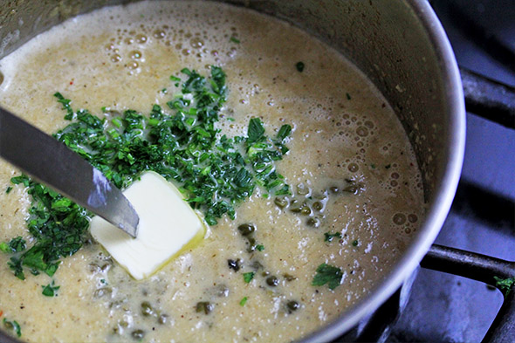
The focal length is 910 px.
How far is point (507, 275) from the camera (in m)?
0.339
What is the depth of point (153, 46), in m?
0.393
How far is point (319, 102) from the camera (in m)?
0.378
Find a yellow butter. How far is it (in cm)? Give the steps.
Pixel: (153, 227)
Endpoints: (115, 259), (183, 199)
Span in the image = sqrt((183 - 115)^2 + (259 - 199)^2) = 91 px
Real span: about 3.3 cm
Depth = focal length * real span / span in the image = 910 * 3.3 / 91 = 33.0 cm
